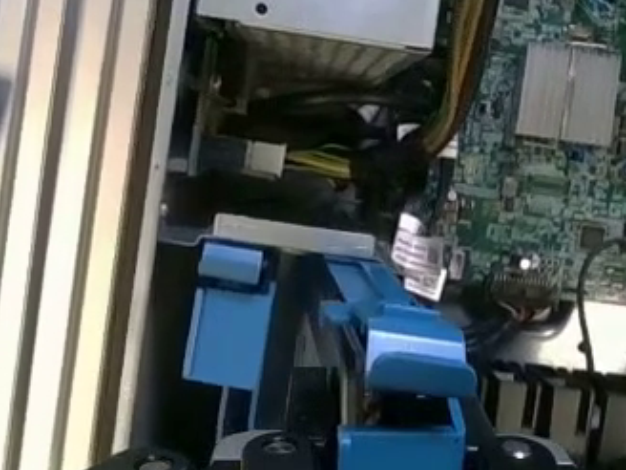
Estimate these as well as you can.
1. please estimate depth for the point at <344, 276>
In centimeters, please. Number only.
19.2
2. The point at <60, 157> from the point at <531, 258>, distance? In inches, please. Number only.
9.0
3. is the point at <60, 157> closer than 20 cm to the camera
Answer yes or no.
No.
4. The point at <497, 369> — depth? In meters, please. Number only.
0.295
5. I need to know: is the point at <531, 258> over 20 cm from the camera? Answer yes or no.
Yes.
